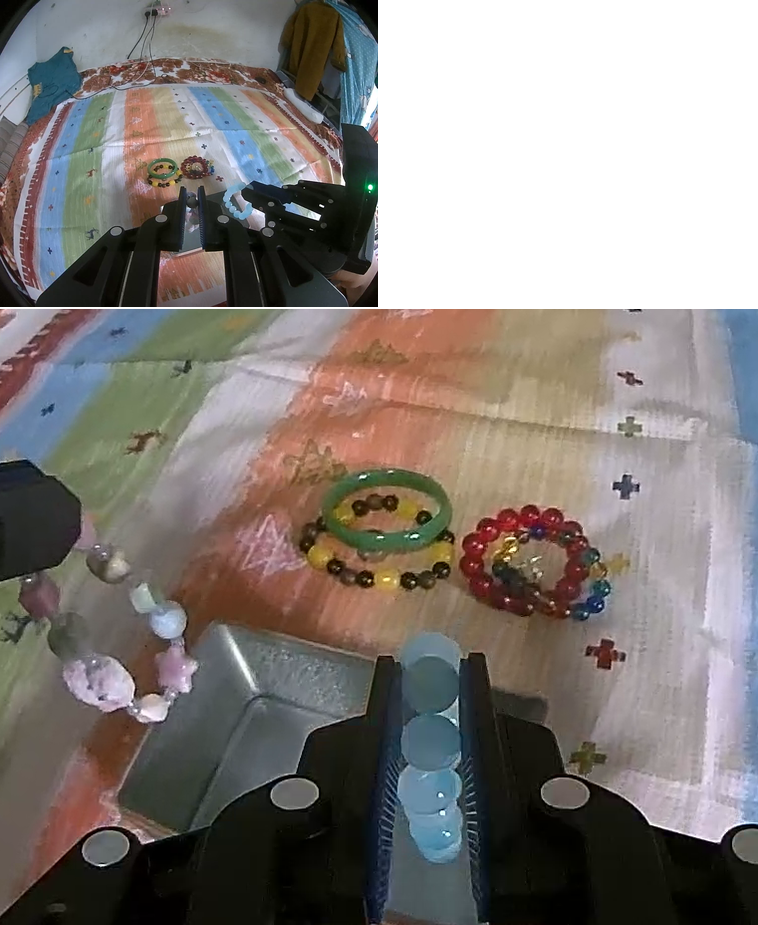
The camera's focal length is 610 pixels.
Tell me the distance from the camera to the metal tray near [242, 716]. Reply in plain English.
From where the picture was taken, the metal tray near [242, 716] is about 279 millimetres away.
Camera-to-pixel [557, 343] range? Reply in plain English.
Pixel [557, 343] has a depth from the camera of 422 millimetres.
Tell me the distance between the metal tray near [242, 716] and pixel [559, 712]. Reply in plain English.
A string stretched from the metal tray near [242, 716] to pixel [559, 712] would measure 146 millimetres.
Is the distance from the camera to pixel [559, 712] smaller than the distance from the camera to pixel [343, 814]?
nope
